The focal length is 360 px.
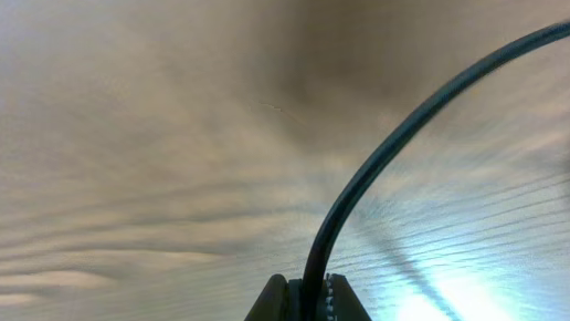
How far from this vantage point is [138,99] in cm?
20.0

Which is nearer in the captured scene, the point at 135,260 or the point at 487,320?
the point at 487,320

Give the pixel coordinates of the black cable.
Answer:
(342, 205)

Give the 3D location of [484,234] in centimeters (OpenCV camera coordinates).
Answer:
(9.1, 3.3, 15.6)

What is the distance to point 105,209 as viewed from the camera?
0.702 ft

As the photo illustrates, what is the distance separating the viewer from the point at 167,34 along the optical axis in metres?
0.191

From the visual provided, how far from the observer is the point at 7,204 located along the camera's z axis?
0.235 meters

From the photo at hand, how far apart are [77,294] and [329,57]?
0.679ft

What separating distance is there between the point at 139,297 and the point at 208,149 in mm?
99

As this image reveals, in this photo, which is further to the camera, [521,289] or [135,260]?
[135,260]

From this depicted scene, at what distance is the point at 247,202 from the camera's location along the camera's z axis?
18.8 cm

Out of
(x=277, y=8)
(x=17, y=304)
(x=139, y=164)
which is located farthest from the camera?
(x=17, y=304)

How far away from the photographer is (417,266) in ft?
0.546

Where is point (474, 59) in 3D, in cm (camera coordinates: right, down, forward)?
(8.2, -4.4, 15.0)

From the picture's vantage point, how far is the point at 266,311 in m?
0.072

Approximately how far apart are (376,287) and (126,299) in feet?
0.482

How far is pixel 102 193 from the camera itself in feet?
0.700

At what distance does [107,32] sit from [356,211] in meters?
0.163
